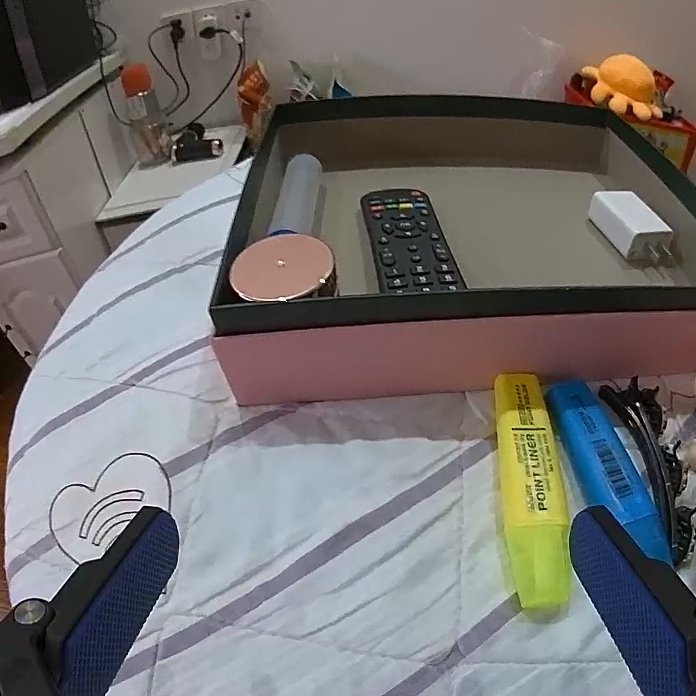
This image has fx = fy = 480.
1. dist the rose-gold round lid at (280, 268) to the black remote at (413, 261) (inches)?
around 3.2 in
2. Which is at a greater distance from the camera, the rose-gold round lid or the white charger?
the white charger
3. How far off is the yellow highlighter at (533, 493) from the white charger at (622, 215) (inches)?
around 7.9 in
